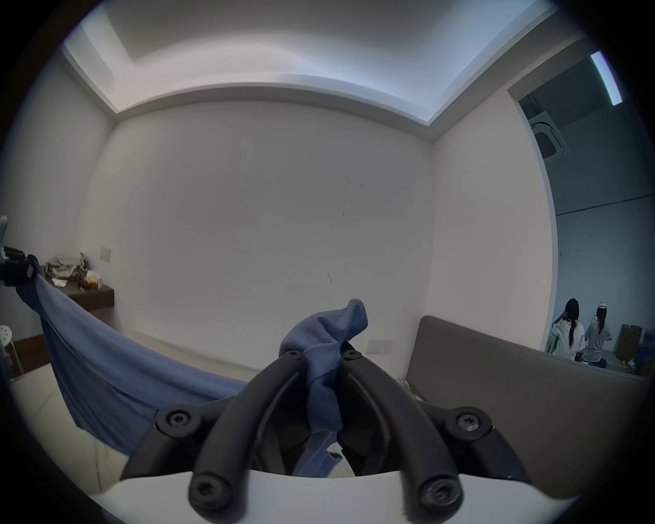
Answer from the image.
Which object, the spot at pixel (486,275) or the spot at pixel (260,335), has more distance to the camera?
the spot at pixel (260,335)
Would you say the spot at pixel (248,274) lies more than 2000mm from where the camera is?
no
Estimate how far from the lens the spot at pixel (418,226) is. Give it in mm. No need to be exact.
~1189mm
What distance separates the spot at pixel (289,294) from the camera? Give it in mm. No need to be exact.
~1057mm
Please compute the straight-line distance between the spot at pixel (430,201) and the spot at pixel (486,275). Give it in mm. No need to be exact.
~693mm
